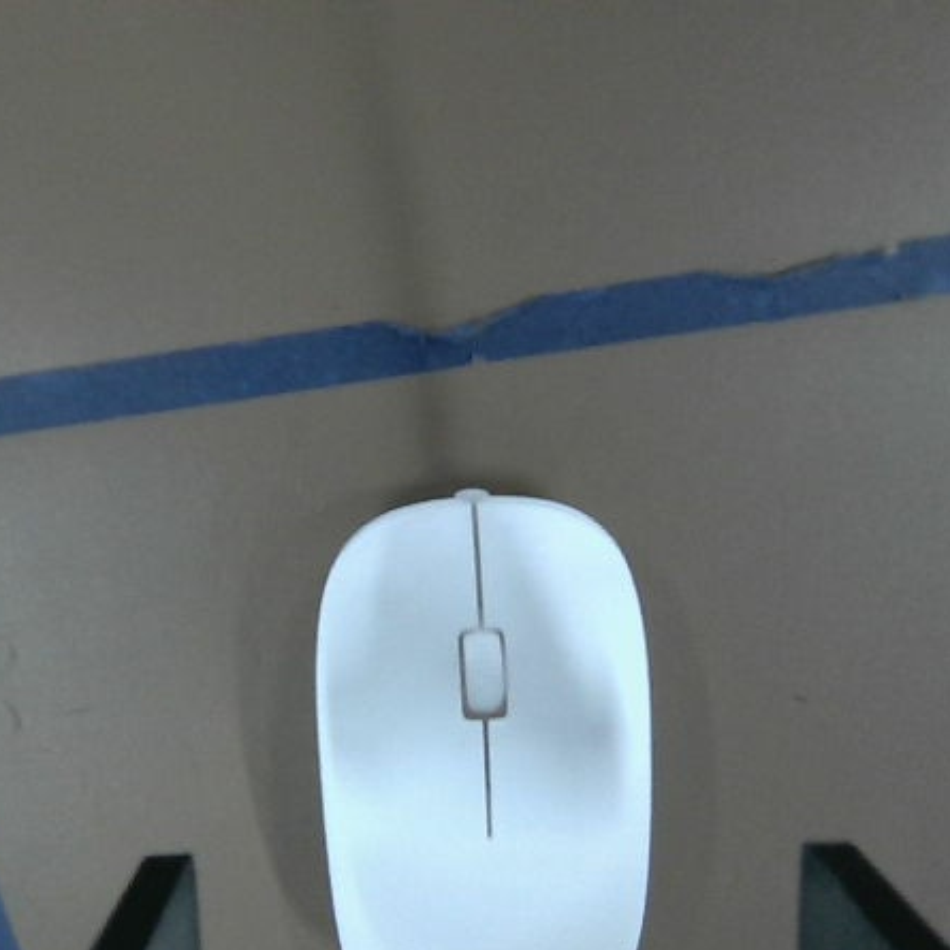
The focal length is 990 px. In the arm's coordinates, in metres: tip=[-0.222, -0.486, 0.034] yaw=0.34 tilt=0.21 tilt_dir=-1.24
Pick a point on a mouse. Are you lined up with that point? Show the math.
Mouse: at (483, 684)
Spot straight below the gripper: (485, 795)
Offset right in the picture ~ 0.000 m
Offset up in the picture ~ 0.023 m
Picture right, in the arm's axes = (cos(yaw), sin(yaw)) = (cos(0.34), sin(0.34)) = (0.943, 0.333)
Picture up, in the arm's axes = (-sin(yaw), cos(yaw)) = (-0.333, 0.943)
Move = offset right * picture right + offset up * picture up = 0.000 * (0.943, 0.333) + 0.023 * (-0.333, 0.943) = (-0.008, 0.022) m
New position = tip + move = (-0.222, -0.486) + (-0.008, 0.022) = (-0.230, -0.464) m
Length of the move = sqrt((-0.008)**2 + 0.022**2) = 0.023 m
Lined up (within 0.02 m)? 0.023 >= 0.02, so no
